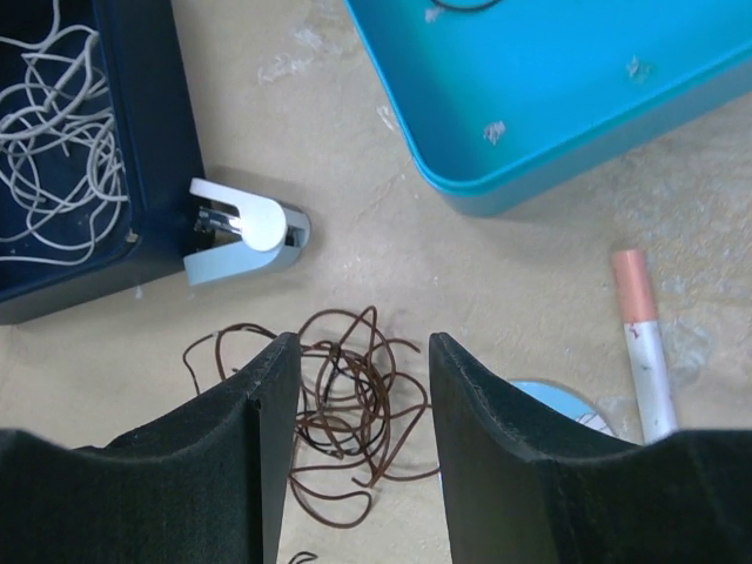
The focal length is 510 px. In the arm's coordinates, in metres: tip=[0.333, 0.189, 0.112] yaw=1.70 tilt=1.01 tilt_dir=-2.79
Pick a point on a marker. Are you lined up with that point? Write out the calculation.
Marker: pixel (638, 308)
Going straight down, the gripper lands at: (436, 337)
Offset right in the image: about 0.086 m
Offset up in the image: about 0.012 m
Image right, in the arm's axes = (cos(yaw), sin(yaw)) = (cos(1.70), sin(1.70)) = (-0.129, 0.992)
Image up, in the arm's axes = (-sin(yaw), cos(yaw)) = (-0.992, -0.129)
Move = offset right * image right + offset up * image up = 0.086 * (-0.129, 0.992) + 0.012 * (-0.992, -0.129) = (-0.023, 0.084) m
Target = tip + move = (0.333, 0.189) + (-0.023, 0.084) = (0.310, 0.273) m
Distance to move = sqrt((-0.023)^2 + 0.084^2) = 0.087 m
Lined up (within 0.02 m)? 0.087 >= 0.02, so no
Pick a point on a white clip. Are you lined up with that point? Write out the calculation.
White clip: pixel (270, 226)
Going straight down, the gripper lands at: (436, 337)
Offset right in the image: about -0.072 m
Offset up in the image: about 0.054 m
Image right, in the arm's axes = (cos(yaw), sin(yaw)) = (cos(1.70), sin(1.70)) = (-0.129, 0.992)
Image up, in the arm's axes = (-sin(yaw), cos(yaw)) = (-0.992, -0.129)
Move = offset right * image right + offset up * image up = -0.072 * (-0.129, 0.992) + 0.054 * (-0.992, -0.129) = (-0.044, -0.078) m
Target = tip + move = (0.333, 0.189) + (-0.044, -0.078) = (0.289, 0.111) m
Distance to move = sqrt((-0.044)^2 + (-0.078)^2) = 0.090 m
Lined up (within 0.02 m)? 0.090 >= 0.02, so no
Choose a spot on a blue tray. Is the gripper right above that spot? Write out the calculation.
Blue tray: pixel (534, 85)
Going straight down, the gripper lands at: (436, 337)
Offset right in the image: about 0.049 m
Offset up in the image: about 0.114 m
Image right, in the arm's axes = (cos(yaw), sin(yaw)) = (cos(1.70), sin(1.70)) = (-0.129, 0.992)
Image up, in the arm's axes = (-sin(yaw), cos(yaw)) = (-0.992, -0.129)
Move = offset right * image right + offset up * image up = 0.049 * (-0.129, 0.992) + 0.114 * (-0.992, -0.129) = (-0.119, 0.034) m
Target = tip + move = (0.333, 0.189) + (-0.119, 0.034) = (0.214, 0.223) m
Distance to move = sqrt((-0.119)^2 + 0.034^2) = 0.124 m
Lined up (within 0.02 m)? 0.124 >= 0.02, so no
